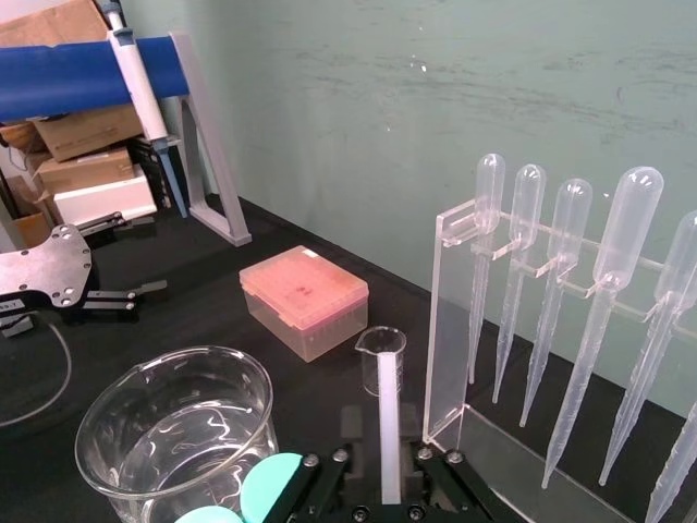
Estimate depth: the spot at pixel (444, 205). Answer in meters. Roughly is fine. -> 0.78 m
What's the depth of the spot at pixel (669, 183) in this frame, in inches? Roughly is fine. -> 20 in
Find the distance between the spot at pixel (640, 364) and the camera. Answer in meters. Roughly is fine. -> 0.18 m
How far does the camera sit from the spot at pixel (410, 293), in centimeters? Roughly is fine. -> 50 cm
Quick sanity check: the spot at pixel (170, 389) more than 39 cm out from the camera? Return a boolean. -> false
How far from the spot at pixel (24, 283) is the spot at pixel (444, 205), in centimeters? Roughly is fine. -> 63 cm
